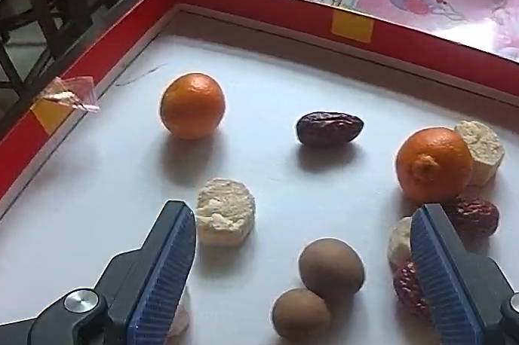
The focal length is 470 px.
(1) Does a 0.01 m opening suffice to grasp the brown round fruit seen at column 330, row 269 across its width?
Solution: No
